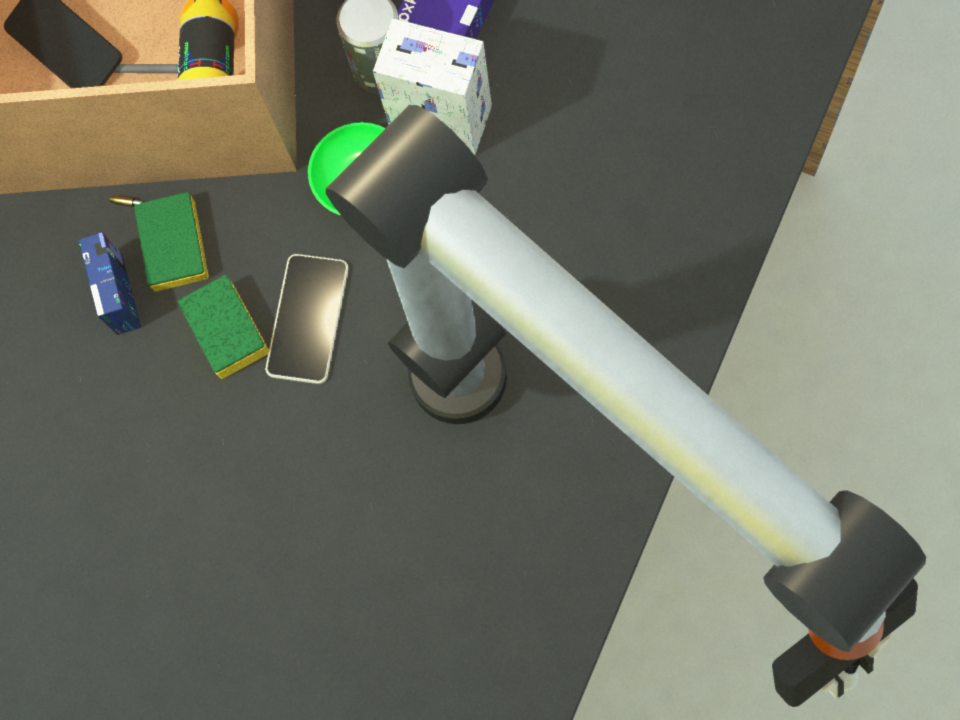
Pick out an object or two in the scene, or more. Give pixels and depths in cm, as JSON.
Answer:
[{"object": "can", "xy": [364, 36], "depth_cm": 154.5}, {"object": "box", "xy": [435, 77], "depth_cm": 149.2}]

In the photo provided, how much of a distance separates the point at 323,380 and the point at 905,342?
116.1 centimetres

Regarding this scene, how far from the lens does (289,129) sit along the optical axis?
1611mm

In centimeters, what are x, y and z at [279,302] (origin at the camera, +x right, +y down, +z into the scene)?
(-21.9, -6.3, 159.2)

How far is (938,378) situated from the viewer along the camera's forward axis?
2.331 meters

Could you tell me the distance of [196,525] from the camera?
1539 mm

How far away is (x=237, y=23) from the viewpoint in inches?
65.08

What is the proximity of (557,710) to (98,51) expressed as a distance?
895 mm

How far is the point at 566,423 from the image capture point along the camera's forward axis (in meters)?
1.542

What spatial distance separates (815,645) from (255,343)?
2.280ft

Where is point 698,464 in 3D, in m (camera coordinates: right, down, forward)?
(0.152, 0.073, 1.017)

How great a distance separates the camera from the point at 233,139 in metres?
1.552

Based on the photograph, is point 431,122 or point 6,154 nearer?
point 431,122

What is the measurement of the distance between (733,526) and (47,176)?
3.071 feet

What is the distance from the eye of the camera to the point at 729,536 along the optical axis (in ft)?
7.496

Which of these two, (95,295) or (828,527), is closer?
(828,527)

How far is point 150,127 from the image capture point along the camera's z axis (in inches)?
59.58
